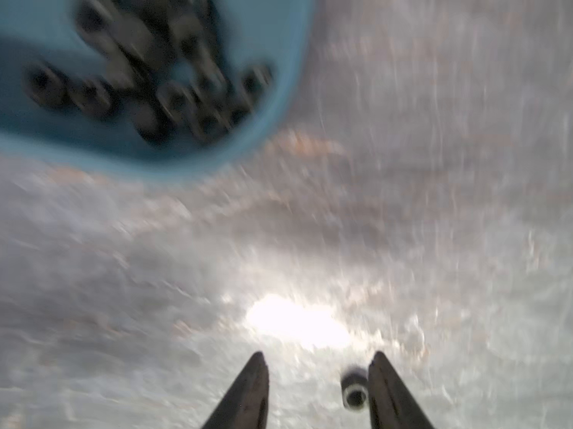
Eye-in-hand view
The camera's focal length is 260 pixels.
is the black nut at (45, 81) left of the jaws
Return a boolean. True
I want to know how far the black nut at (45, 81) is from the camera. Roughly 0.138m
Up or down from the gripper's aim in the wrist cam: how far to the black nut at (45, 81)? 0.090m up
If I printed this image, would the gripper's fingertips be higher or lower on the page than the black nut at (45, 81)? Lower
